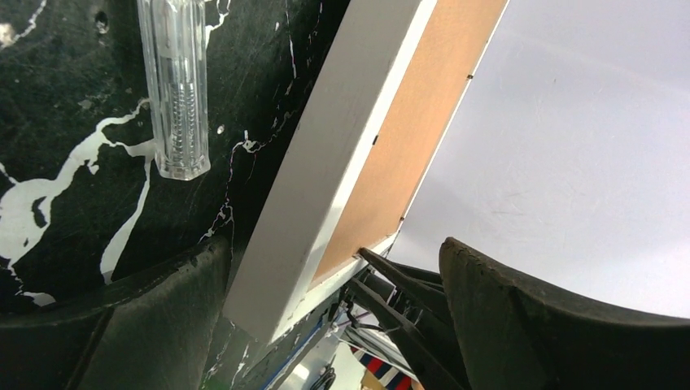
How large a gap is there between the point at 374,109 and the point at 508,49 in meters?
0.767

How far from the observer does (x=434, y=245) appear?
0.862 metres

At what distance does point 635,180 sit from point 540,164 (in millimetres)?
171

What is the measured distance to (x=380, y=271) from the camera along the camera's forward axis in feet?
0.844

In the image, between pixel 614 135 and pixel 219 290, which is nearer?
pixel 219 290

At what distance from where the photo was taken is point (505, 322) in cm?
8.9

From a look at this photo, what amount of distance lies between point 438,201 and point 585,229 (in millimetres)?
309

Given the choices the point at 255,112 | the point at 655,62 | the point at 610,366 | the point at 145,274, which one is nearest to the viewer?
the point at 610,366

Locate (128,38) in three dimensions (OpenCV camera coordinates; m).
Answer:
(-0.045, -0.035, 0.075)

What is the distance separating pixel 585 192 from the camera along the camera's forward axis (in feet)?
2.381

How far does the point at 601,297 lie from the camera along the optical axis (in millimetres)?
742

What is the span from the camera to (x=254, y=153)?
0.141 metres

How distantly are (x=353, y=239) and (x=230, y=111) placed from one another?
0.139 m

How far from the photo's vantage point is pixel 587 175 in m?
0.720

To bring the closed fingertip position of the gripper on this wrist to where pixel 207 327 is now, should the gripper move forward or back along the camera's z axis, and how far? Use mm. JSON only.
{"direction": "back", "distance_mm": 27}

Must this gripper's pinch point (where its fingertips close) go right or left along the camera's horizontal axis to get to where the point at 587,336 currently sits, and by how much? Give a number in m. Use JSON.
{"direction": "right", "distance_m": 0.045}

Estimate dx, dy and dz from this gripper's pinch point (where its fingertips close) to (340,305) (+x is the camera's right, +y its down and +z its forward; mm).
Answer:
(5, 159, 428)

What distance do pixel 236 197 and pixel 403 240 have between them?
2.558ft

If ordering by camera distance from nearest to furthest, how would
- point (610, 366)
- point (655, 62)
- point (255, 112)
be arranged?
point (610, 366) → point (255, 112) → point (655, 62)

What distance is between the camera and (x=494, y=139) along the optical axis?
77.9 centimetres

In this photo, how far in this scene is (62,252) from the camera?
0.085m

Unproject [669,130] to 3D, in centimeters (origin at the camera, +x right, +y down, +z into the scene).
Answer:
(63.1, -13.0, 66.3)

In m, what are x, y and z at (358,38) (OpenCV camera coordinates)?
(0.007, -0.058, 0.127)

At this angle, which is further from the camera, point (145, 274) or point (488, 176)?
point (488, 176)

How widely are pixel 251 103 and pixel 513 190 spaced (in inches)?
30.56

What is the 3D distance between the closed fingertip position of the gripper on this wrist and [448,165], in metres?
0.729

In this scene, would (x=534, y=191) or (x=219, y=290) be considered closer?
(x=219, y=290)
